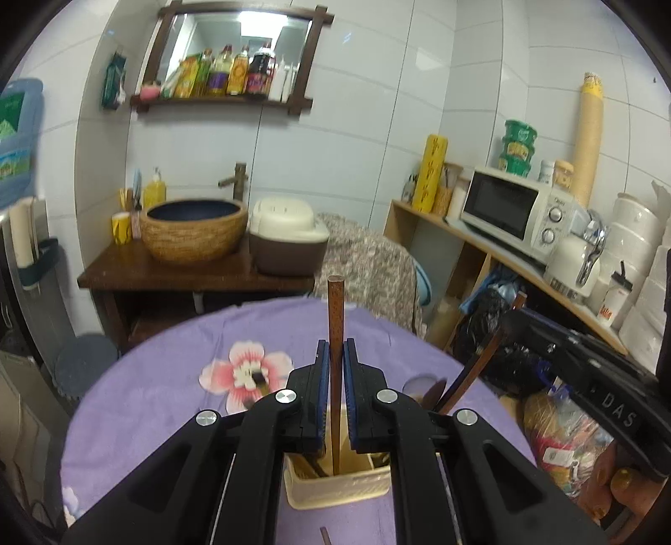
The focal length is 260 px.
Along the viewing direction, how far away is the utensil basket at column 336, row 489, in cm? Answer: It's roughly 17.3 cm from the lens.
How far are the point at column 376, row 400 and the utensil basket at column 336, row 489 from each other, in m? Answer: approx 0.177 m
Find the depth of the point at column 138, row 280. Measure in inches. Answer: I'd estimate 22.6 in.
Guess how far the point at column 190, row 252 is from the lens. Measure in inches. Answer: It's roughly 25.0 in from the lens.
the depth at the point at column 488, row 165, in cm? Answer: The depth is 87.8 cm.
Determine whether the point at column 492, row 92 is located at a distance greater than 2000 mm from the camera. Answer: no
